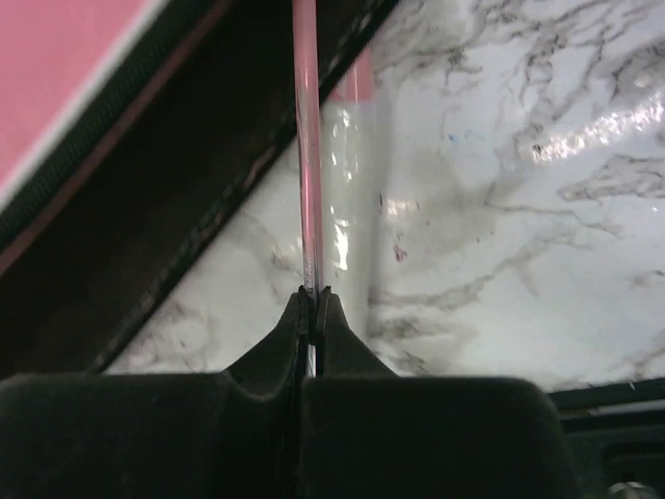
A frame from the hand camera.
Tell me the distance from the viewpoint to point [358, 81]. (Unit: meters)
0.17 m, roughly.
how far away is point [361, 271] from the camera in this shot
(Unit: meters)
Somewhere near 0.22 m.
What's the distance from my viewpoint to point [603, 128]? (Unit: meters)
0.17 m from the camera.
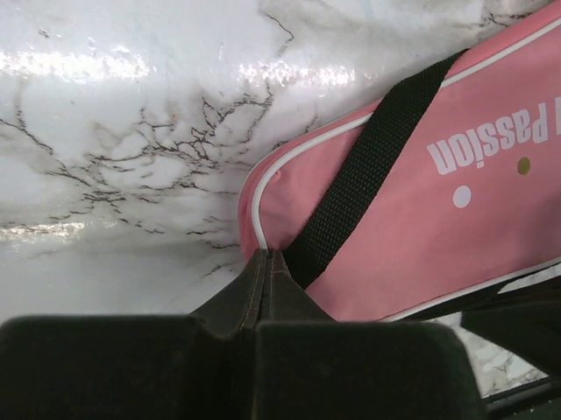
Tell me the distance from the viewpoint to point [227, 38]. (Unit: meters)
0.14 m, roughly.
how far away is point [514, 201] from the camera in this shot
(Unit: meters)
Somewhere near 0.17 m.
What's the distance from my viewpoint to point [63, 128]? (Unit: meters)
0.13 m from the camera.
